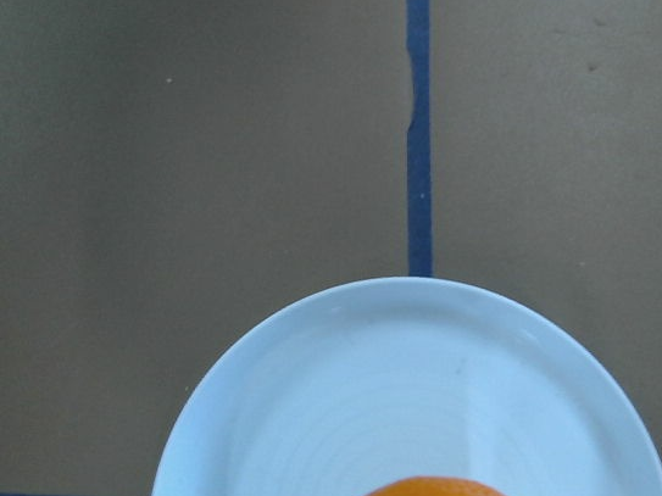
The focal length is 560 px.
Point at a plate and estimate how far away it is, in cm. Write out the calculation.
Location: (378, 382)
Edge pixels: (178, 419), (640, 419)
Size in pixels = 640 - 178 = 462 px
True size ≈ 17.1 cm
Depth = focal length × true size / size in pixels = 560 × 17.1 / 462 = 20.7 cm
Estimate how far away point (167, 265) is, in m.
0.24
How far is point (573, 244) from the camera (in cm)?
22.9
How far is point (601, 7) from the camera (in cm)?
24.3
